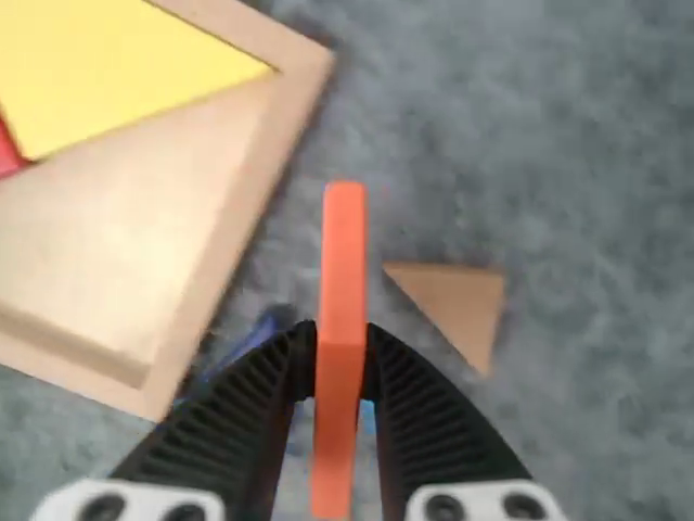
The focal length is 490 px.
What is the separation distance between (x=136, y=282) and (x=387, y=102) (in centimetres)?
9.1

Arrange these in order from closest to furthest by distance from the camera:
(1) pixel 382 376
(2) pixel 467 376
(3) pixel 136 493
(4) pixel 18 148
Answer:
1. (3) pixel 136 493
2. (1) pixel 382 376
3. (4) pixel 18 148
4. (2) pixel 467 376

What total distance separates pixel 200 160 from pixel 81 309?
60 millimetres

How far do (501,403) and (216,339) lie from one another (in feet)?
0.31

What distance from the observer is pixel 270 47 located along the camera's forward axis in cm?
12.2

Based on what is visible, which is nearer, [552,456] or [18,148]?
[18,148]

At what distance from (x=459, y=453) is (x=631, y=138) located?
10.4 centimetres

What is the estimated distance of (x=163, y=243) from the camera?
14.5cm

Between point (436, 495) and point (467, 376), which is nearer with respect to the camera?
point (436, 495)

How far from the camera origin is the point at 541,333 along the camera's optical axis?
15.5 cm

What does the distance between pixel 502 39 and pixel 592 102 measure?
0.03 meters

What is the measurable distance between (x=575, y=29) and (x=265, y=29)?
8.1 centimetres

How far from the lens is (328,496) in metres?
0.12

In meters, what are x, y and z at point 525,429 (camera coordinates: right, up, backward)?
(0.056, -0.057, -0.165)

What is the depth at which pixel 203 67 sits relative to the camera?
0.403ft

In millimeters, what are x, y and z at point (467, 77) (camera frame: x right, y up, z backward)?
(30, 50, -133)

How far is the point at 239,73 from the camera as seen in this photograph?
0.12 metres

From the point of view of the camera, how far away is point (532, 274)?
5.87 inches

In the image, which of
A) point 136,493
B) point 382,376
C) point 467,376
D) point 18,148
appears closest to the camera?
point 136,493

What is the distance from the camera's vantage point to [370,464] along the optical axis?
0.17 m

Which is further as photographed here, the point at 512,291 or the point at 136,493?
the point at 512,291

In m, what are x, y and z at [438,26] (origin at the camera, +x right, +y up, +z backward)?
(0.021, 0.062, -0.130)

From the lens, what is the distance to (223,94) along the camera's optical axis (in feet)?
0.43
